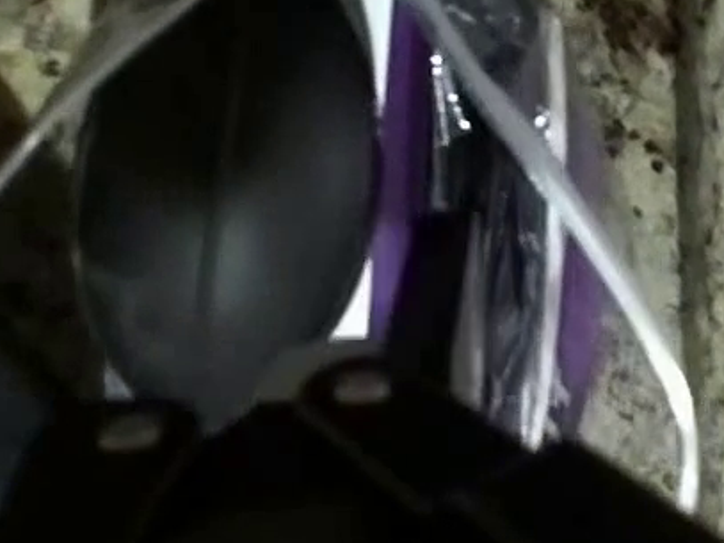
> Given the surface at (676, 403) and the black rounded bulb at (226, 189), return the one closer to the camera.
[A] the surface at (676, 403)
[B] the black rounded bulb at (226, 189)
[A] the surface at (676, 403)
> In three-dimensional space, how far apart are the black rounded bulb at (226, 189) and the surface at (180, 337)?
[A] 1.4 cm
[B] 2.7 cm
[B] 2.7 cm
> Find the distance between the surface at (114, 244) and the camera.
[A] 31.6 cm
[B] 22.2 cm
[B] 22.2 cm
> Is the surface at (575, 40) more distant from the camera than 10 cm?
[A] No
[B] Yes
[B] Yes
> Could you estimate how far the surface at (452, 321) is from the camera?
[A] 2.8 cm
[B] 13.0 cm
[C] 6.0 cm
[B] 13.0 cm
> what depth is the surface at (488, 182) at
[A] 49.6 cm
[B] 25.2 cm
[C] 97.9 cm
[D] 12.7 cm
[B] 25.2 cm
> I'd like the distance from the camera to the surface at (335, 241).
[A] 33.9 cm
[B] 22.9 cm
[B] 22.9 cm
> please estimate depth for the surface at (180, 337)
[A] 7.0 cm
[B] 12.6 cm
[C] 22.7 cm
[C] 22.7 cm
